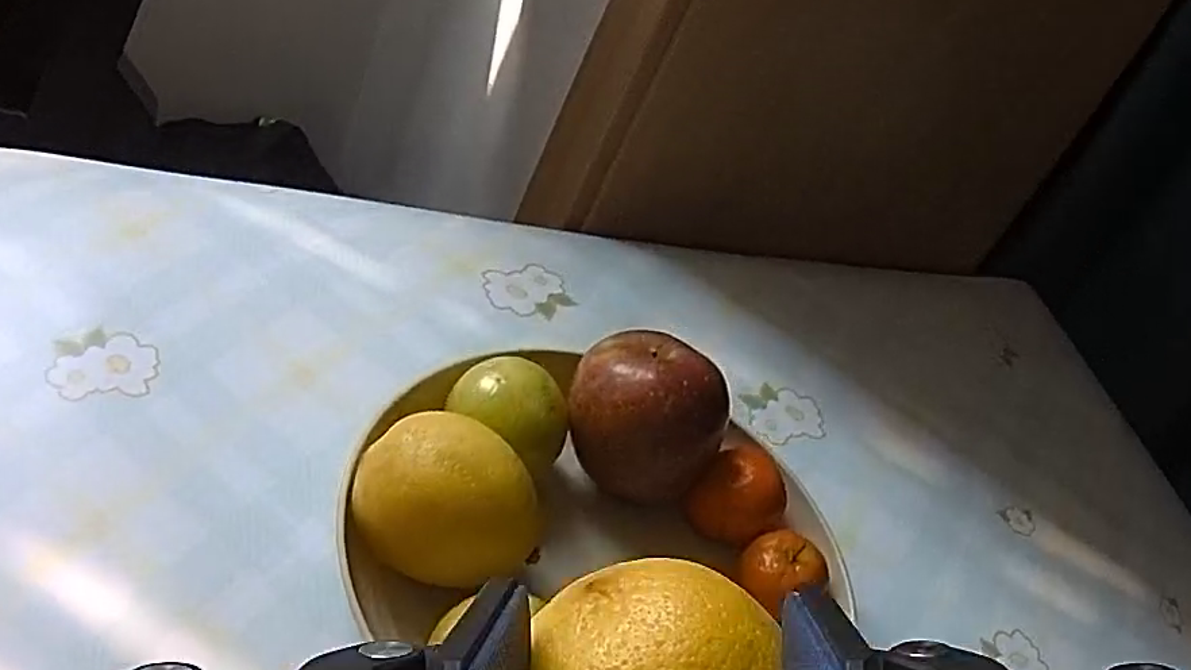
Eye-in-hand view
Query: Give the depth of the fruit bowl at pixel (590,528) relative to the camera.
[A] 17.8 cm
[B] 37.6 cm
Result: B
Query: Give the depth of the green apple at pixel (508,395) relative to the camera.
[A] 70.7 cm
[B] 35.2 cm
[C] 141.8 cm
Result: B
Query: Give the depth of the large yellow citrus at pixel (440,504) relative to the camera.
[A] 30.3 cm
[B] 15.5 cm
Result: A
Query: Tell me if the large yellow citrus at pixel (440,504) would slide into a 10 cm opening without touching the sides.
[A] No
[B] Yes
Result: B
